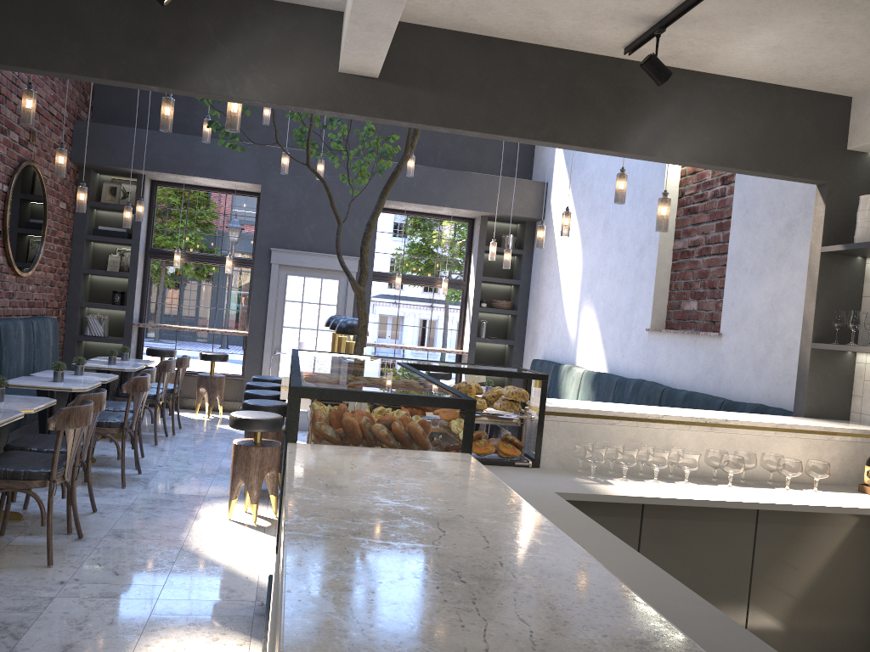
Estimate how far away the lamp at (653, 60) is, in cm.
355.7
